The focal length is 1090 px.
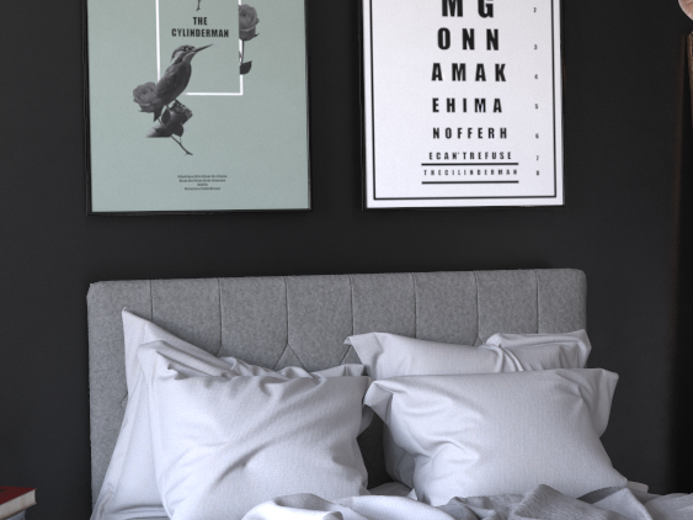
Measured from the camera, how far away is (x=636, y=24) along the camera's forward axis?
4264 mm

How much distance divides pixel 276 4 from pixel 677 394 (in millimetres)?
2129

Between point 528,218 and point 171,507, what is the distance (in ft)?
5.96

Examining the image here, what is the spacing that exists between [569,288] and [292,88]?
4.03ft

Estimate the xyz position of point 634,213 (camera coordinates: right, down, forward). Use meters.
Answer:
(1.08, -0.18, 4.27)

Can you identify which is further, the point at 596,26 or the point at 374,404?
the point at 596,26

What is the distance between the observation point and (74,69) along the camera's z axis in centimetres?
364

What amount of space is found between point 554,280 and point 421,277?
500 mm

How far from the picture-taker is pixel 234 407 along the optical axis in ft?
10.4

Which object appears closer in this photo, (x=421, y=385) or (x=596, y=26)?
(x=421, y=385)

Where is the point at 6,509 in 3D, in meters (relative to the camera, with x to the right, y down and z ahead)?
(-0.94, 0.69, 2.95)

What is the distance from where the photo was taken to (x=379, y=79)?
154 inches

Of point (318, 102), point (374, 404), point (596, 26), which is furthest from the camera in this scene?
point (596, 26)

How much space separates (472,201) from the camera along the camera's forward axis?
402 centimetres

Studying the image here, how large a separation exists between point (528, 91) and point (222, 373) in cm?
159

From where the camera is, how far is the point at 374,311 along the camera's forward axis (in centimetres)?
379

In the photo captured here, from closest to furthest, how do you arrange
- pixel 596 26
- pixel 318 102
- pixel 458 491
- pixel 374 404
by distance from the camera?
1. pixel 458 491
2. pixel 374 404
3. pixel 318 102
4. pixel 596 26

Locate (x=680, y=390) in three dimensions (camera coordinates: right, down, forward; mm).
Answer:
(1271, 498, 4337)

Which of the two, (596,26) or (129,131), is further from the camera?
(596,26)

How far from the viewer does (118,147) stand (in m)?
3.64

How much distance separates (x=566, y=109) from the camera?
418 centimetres

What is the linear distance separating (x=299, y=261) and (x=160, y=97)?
29.8 inches

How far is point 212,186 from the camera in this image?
374cm
